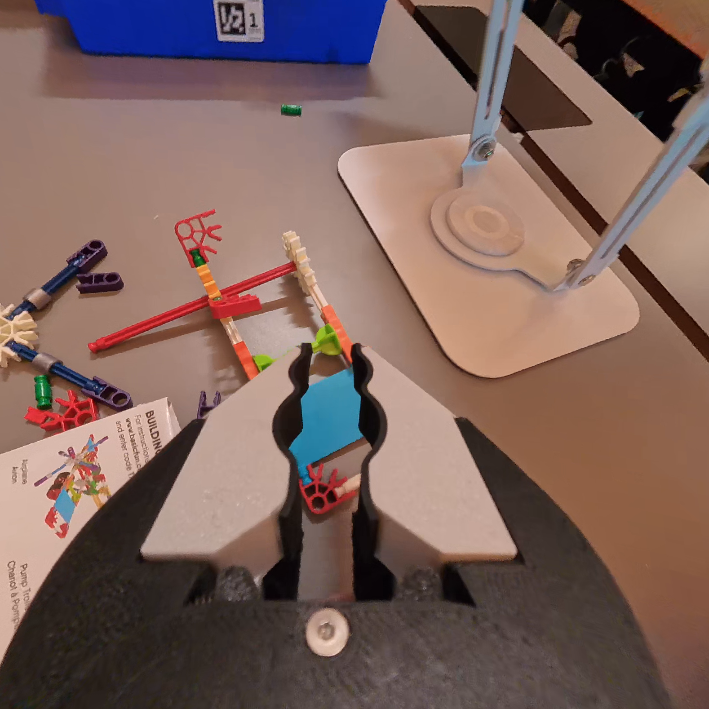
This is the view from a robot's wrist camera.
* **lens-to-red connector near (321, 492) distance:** 17.8 cm
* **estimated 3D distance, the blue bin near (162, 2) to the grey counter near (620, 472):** 47.8 cm
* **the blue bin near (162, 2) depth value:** 30.6 cm
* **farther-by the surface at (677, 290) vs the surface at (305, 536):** 14.6 cm
